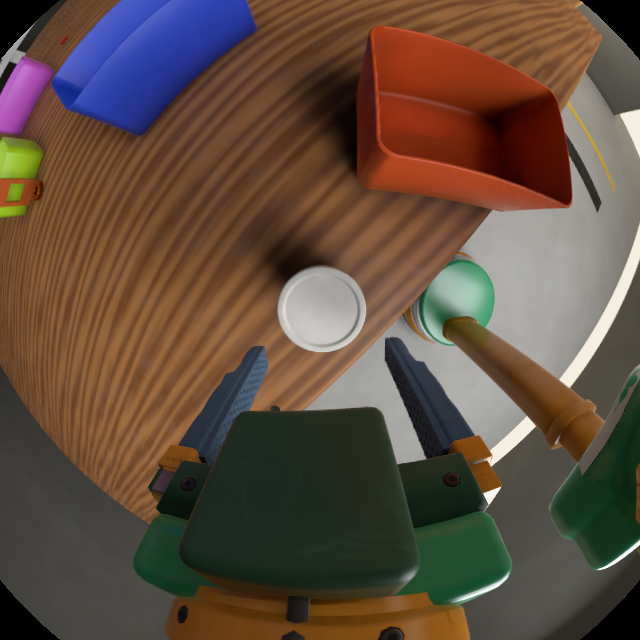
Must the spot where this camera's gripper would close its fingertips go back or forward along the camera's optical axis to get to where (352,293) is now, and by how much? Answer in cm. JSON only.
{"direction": "forward", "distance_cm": 2.8}

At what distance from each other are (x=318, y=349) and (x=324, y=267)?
6.9 cm

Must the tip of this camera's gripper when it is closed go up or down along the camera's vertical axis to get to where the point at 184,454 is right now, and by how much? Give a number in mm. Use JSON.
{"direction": "down", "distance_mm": 24}

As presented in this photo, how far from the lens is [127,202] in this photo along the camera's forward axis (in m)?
0.23

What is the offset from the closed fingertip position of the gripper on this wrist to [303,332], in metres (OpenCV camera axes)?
(-0.017, -0.012, 0.040)

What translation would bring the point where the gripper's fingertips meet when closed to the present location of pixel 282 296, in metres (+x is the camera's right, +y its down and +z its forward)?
(-0.033, -0.041, 0.029)

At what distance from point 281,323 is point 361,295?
0.07 m

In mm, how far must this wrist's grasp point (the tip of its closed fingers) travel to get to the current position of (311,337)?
43

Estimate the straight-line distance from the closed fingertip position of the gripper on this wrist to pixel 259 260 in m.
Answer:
0.14

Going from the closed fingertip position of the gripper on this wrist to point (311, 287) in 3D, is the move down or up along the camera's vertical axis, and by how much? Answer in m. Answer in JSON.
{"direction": "up", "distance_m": 0.048}

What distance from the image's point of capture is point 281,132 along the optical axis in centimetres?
21.1

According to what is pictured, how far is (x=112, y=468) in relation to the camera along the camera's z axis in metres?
0.43

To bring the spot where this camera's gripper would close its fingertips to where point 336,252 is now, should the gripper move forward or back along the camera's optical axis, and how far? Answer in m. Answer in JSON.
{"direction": "forward", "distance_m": 0.085}

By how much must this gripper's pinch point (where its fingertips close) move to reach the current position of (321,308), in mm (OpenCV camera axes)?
(-2, -32, 33)

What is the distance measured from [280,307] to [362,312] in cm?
6.6

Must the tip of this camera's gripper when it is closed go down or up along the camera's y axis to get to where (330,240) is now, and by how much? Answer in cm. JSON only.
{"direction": "up", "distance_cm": 10.5}

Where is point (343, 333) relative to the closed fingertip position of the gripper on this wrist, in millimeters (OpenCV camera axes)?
(16, -11, 39)

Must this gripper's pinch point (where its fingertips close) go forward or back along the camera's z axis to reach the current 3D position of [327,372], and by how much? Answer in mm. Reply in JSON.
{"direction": "forward", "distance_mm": 128}

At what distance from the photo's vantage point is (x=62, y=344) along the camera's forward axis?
30.7 cm

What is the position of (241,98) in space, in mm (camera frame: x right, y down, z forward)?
(-90, -255, 195)
